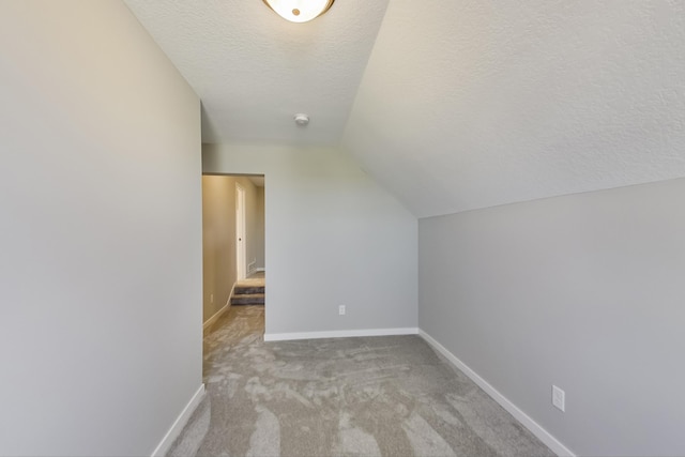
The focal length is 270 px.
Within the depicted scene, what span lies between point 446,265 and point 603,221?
150cm

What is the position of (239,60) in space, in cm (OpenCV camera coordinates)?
(-60, -98, 160)

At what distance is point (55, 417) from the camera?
3.02 feet

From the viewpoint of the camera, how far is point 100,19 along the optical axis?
111cm

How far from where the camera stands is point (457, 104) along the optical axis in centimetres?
143

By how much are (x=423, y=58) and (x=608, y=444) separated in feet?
6.56

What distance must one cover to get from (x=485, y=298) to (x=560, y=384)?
714mm

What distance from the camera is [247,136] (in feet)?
9.28

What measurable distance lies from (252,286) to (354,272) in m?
2.34

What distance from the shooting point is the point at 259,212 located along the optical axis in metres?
7.38

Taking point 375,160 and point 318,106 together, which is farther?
point 375,160

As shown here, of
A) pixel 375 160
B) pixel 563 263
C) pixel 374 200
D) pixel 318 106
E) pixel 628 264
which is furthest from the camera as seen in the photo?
pixel 374 200

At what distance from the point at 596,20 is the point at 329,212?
265 cm

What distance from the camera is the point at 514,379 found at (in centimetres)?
182

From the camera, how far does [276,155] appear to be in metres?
3.17

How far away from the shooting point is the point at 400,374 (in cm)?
239

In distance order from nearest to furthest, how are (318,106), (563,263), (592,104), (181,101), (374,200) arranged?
(592,104)
(563,263)
(181,101)
(318,106)
(374,200)

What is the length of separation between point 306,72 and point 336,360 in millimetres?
2459

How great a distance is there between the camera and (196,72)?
172 centimetres

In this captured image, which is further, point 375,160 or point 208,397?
point 375,160

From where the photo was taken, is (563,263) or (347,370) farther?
(347,370)

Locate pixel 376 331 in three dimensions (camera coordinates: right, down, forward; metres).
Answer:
(0.41, 1.24, 3.32)

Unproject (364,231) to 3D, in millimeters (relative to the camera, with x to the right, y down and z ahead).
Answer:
(265, 39, 3318)
